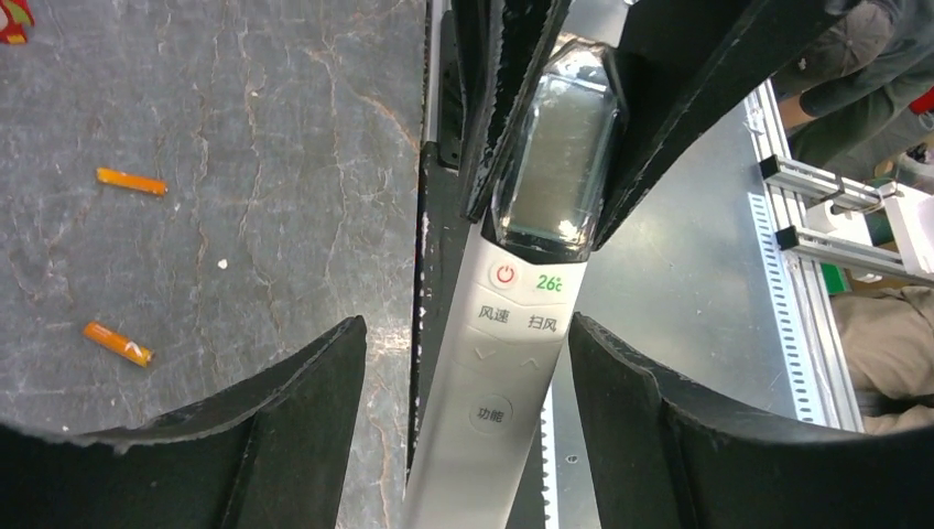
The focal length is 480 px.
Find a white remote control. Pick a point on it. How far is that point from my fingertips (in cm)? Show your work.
Where the fingertips would meet: at (467, 327), depth: about 14.9 cm
White remote control: at (523, 265), depth: about 11.6 cm
Forward = object depth - fingertip depth = 11.6 - 14.9 = -3.3 cm
Right of the fingertips: about 1.4 cm
Down from the fingertips: about -2.0 cm
Total distance = sqrt(forward^2 + right^2 + down^2) = sqrt((-3.3)^2 + 1.4^2 + (-2.0)^2) = 4.1 cm
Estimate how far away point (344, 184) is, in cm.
41.8
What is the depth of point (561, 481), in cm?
40.8
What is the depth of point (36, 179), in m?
0.325
